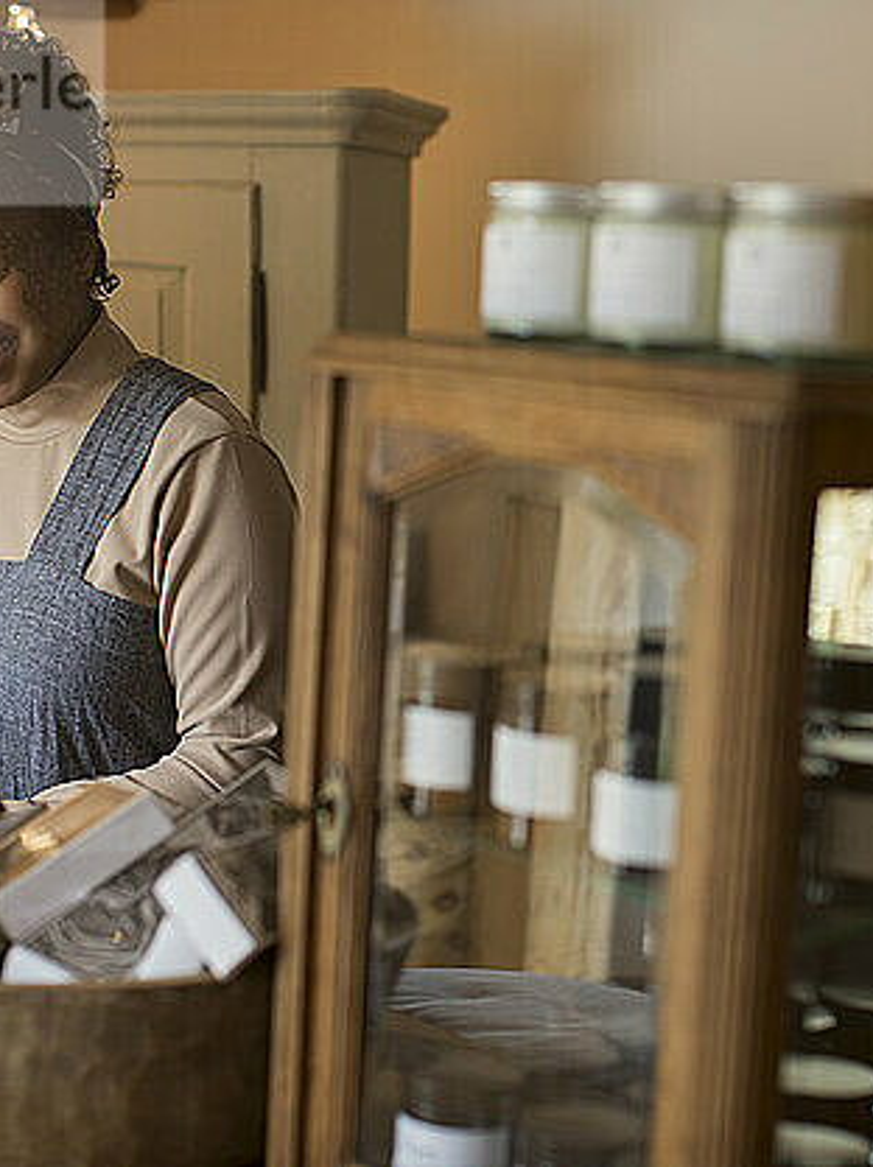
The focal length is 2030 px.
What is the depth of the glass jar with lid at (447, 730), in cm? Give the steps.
Edges: (444, 643), (438, 816)
Physical size ≈ 9.1 cm
Size in the image = sqrt((444 - 438)^2 + (816 - 643)^2) = 173 px
Distance = focal length * physical size / size in the image = 2030 * 9.1 / 173 = 106.8 cm
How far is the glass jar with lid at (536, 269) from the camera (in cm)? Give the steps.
Edges: (536, 180), (536, 337)
Physical size ≈ 7.8 cm
Size in the image = 337 - 180 = 157 px
Distance = focal length * physical size / size in the image = 2030 * 7.8 / 157 = 100.9 cm
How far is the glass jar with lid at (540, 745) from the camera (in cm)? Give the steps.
Edges: (525, 662), (525, 850)
Physical size ≈ 9.7 cm
Size in the image = 850 - 662 = 188 px
Distance = focal length * physical size / size in the image = 2030 * 9.7 / 188 = 104.7 cm
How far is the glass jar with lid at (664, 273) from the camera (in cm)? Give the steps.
Edges: (655, 182), (655, 346)
Physical size ≈ 7.8 cm
Size in the image = 346 - 182 = 164 px
Distance = focal length * physical size / size in the image = 2030 * 7.8 / 164 = 96.5 cm
